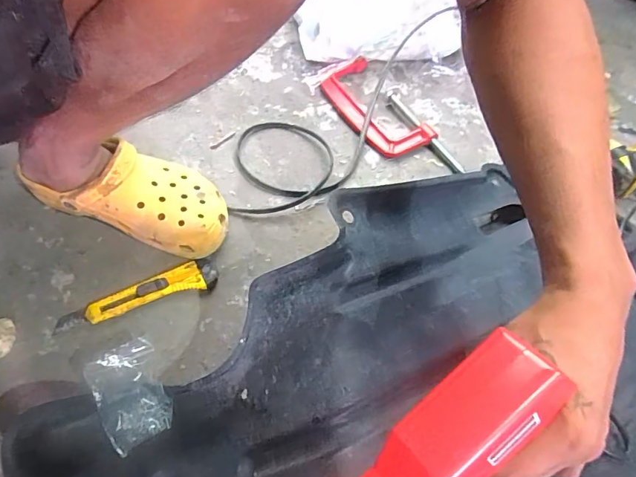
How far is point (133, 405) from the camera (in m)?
0.41
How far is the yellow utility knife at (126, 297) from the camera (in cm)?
49.5
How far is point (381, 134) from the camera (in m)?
0.65
